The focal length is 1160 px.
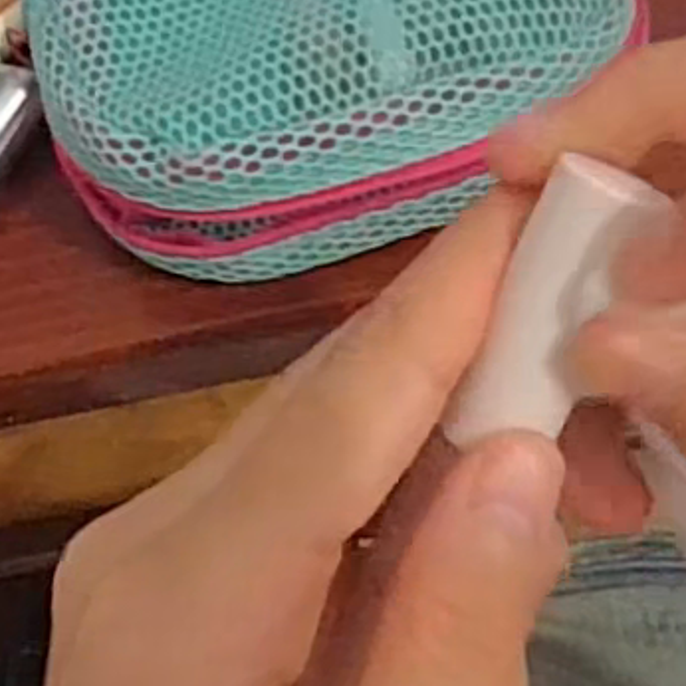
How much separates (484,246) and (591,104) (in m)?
0.022

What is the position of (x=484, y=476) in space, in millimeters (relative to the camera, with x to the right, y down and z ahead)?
(18, 16, 142)

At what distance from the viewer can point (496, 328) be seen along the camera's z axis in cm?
14.6

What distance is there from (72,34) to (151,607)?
0.187m

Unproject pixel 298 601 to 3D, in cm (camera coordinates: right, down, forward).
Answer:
(-0.5, 2.9, 13.2)

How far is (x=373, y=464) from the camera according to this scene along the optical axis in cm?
13.8

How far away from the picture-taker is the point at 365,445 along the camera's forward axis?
0.451ft

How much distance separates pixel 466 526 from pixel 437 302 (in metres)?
0.028

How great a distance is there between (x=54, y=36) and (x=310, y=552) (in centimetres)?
18.8

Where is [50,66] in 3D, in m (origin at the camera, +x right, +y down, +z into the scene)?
(-0.068, -0.065, 0.279)

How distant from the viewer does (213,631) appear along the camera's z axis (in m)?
0.128

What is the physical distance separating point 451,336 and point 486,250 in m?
0.012

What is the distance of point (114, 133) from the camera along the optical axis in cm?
26.4

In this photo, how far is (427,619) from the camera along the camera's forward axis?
5.36 inches

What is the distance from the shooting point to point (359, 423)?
13.7 centimetres

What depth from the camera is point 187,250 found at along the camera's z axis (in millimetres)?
295

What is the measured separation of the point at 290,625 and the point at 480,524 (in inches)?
1.04

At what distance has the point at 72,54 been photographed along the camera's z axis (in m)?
0.277
